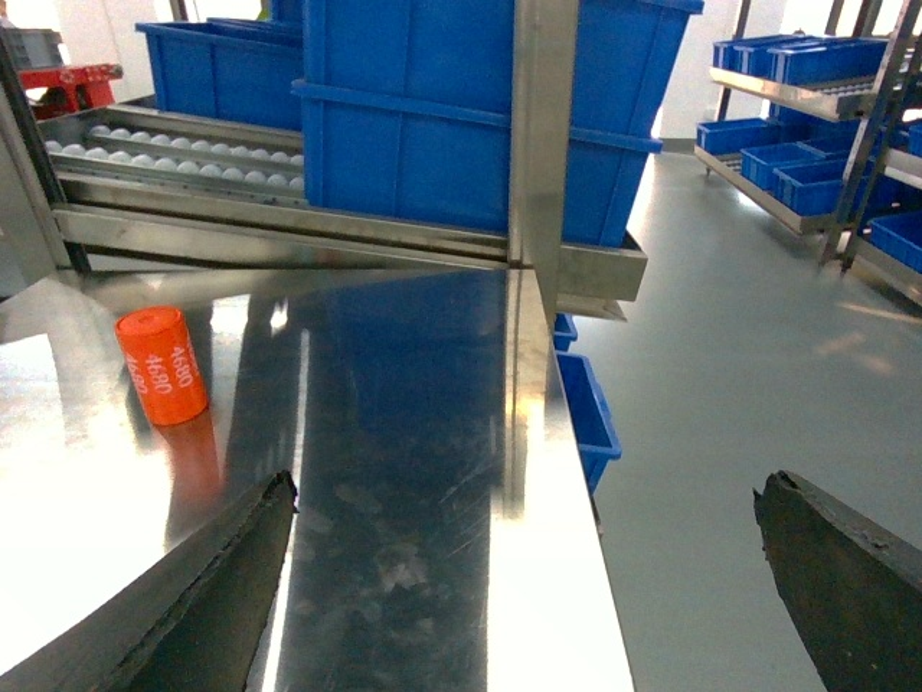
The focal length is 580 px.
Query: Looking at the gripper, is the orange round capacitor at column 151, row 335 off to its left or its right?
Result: Left
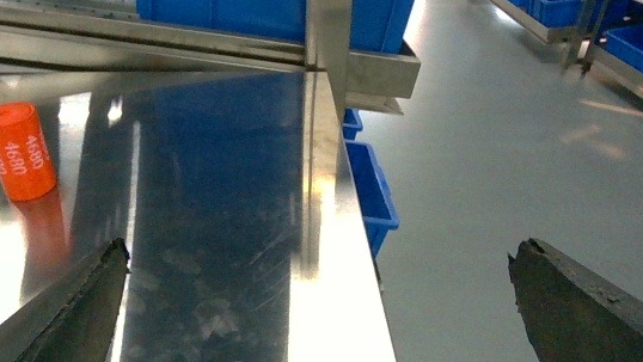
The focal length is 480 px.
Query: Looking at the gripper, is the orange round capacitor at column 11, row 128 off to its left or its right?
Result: Left
